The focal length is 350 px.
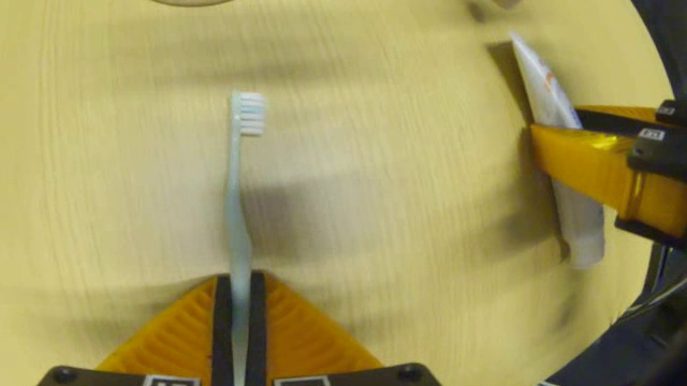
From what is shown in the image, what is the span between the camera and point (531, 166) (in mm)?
215

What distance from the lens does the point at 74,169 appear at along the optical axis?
0.13m

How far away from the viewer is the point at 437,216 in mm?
188

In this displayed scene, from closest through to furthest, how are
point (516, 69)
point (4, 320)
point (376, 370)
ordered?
1. point (376, 370)
2. point (4, 320)
3. point (516, 69)

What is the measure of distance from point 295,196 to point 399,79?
3.74 inches

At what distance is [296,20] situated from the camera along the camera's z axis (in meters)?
0.17

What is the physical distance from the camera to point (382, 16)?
18.3 cm

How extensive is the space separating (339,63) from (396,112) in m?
0.04

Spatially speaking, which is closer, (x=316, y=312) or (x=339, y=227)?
(x=316, y=312)

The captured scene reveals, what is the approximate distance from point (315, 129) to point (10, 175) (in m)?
0.17

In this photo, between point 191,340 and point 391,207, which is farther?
point 391,207

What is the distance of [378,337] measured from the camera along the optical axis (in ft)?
0.58

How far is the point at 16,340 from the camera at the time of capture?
0.11 metres

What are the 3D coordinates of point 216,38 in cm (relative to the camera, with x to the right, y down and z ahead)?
(-6.4, -9.3, 15.3)

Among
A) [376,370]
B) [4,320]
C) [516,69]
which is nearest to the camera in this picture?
[376,370]

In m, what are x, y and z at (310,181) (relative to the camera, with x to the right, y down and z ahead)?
(-0.016, -0.006, 0.166)

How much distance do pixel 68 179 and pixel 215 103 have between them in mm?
89

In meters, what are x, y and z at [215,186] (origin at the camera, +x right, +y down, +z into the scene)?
(-0.060, -0.003, 0.152)

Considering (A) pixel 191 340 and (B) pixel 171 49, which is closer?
(A) pixel 191 340

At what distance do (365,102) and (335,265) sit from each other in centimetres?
9.7

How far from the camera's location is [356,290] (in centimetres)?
17.3

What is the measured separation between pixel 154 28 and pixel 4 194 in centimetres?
13.8

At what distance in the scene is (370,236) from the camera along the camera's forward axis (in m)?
0.17
